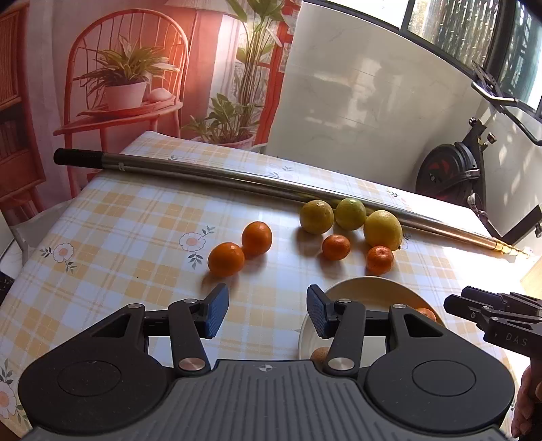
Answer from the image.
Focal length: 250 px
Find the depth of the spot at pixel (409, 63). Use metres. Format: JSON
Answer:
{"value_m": 1.023}
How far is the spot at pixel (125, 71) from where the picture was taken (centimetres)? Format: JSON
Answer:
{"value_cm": 56.5}
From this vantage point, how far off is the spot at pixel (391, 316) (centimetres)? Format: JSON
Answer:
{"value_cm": 8.3}
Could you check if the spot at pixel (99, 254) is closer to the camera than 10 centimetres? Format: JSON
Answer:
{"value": false}
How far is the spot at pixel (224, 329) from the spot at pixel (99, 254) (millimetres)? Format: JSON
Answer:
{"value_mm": 166}
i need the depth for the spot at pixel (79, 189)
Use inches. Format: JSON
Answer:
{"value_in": 27.1}
